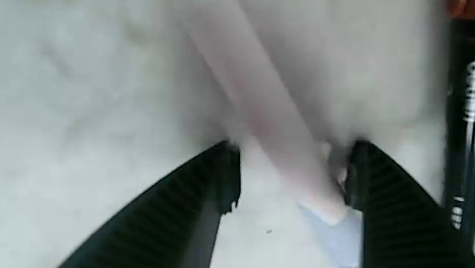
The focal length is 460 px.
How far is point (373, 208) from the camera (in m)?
0.110
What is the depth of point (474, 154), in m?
0.140
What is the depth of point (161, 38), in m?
0.125
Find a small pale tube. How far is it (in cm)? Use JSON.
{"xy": [213, 18], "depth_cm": 12.1}
